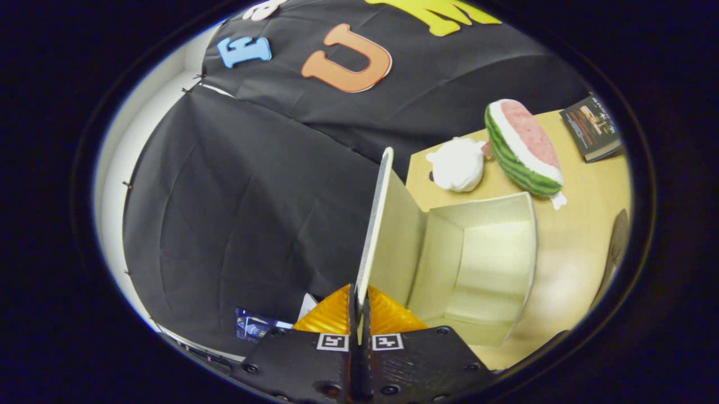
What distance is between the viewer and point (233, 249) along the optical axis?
2.214ft

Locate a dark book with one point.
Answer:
(592, 128)

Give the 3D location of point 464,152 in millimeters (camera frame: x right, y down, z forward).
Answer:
(257, -155, 397)

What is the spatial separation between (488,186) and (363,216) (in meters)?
0.66

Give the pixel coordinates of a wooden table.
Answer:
[584, 224]

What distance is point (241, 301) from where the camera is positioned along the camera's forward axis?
67.4cm

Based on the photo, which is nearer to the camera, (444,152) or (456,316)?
(456,316)

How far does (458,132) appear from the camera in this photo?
0.62 meters

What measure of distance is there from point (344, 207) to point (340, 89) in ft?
2.09

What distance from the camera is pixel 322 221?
867 mm

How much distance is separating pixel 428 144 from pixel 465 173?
0.43m

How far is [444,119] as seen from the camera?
59.2 cm

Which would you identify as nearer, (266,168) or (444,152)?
(444,152)

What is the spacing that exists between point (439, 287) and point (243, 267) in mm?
862

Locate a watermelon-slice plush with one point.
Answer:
[525, 148]

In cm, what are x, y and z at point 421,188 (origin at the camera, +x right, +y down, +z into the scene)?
(21.0, -7.2, 64.6)

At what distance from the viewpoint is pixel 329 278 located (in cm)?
90.6

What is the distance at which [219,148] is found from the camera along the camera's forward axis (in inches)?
23.85

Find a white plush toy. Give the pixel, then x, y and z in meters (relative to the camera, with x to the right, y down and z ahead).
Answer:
(458,164), at (0.237, -0.118, 0.406)

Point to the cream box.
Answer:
[477,264]

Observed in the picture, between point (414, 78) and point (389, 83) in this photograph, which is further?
point (389, 83)

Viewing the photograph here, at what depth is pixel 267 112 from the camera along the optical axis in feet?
2.25
